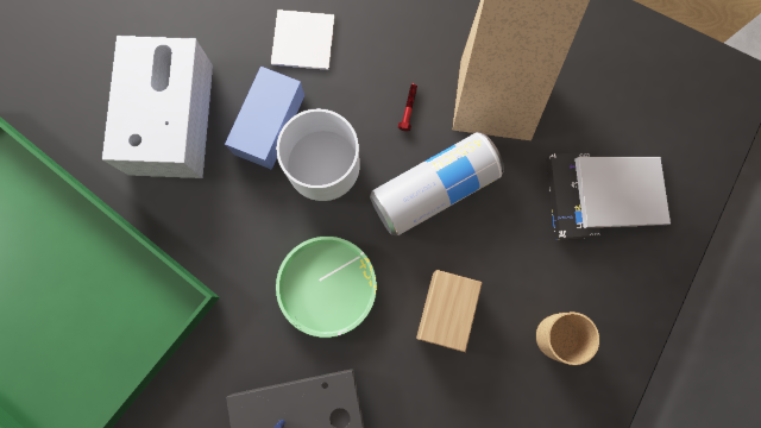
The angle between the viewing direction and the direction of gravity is 10°.
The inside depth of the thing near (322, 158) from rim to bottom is 6.4 cm.
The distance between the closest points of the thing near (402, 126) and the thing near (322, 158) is 5.1 cm.
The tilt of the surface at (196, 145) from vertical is 0°.
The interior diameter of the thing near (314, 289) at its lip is 9.5 cm.
